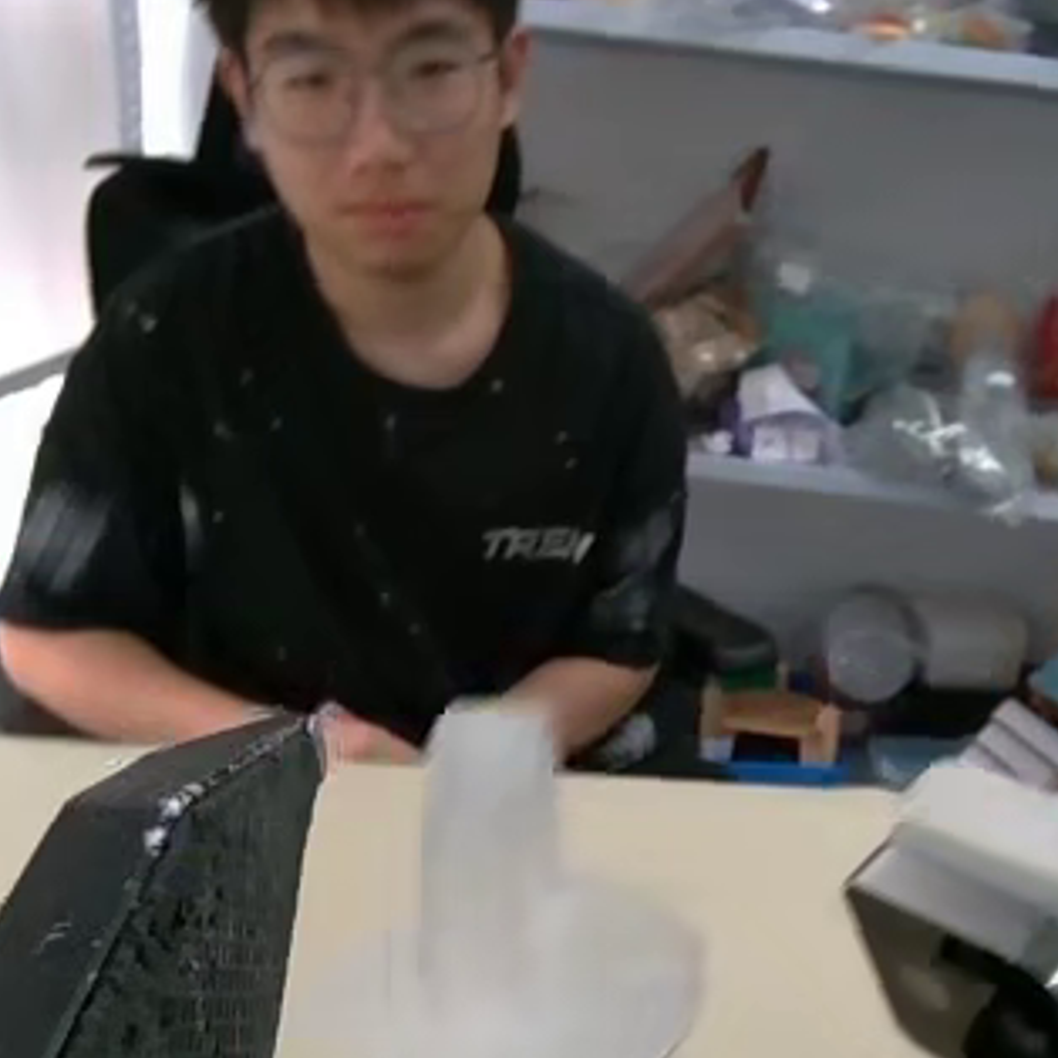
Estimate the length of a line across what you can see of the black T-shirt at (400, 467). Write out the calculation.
Actual size: about 43.4 cm
Opposite edges: (68, 384), (680, 537)
Size in the image = sqrt((680 - 68)^2 + (537 - 384)^2) = 631 px
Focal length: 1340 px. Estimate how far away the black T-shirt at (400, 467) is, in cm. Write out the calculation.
Depth = focal length * actual size / size in the image = 1340 * 43.4 / 631 = 92.2 cm
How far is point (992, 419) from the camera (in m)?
1.599
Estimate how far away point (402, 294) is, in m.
0.852
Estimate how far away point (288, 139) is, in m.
0.772
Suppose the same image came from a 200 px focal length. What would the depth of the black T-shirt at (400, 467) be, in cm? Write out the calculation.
Depth = focal length * actual size / size in the image = 200 * 43.4 / 631 = 13.8 cm
